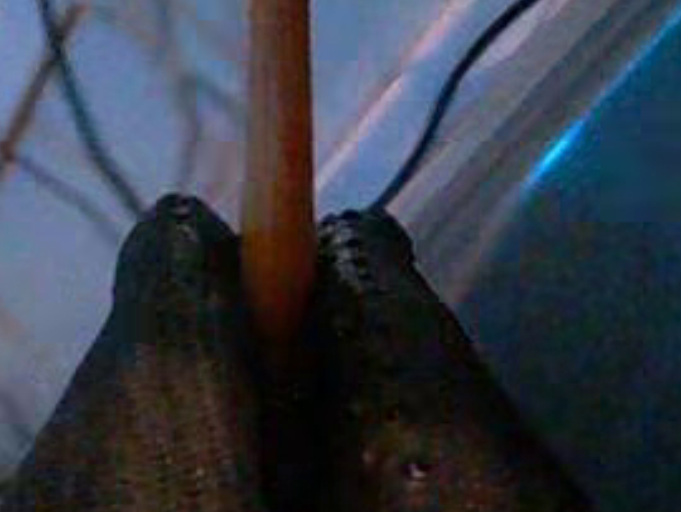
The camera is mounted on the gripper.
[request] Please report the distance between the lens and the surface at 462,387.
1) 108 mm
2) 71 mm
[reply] 2
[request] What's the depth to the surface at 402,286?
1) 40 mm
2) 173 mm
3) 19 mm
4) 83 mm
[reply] 4
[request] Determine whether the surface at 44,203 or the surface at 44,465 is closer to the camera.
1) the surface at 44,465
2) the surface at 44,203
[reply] 1
